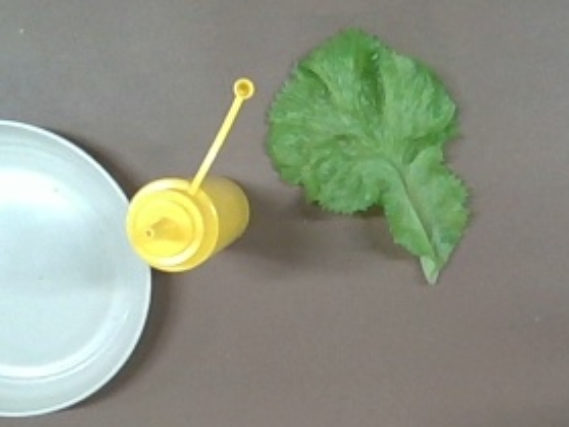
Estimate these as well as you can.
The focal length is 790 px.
Q: Which has fewer pixel columns between it and the image's left edge: the yellow squeeze bottle located at 180,223 or the leaf located at 361,115?
A: The yellow squeeze bottle
Q: If a card slides sideways across the lens and the leaf located at 361,115 is still visible after the yellow squeeze bottle located at 180,223 is hidden, which side did the card come from, left or right?
A: Left
Q: To crop the leaf located at 361,115 out of the photo while keeping the yellow squeeze bottle located at 180,223, which edge should you trim from: bottom or top?
A: Top
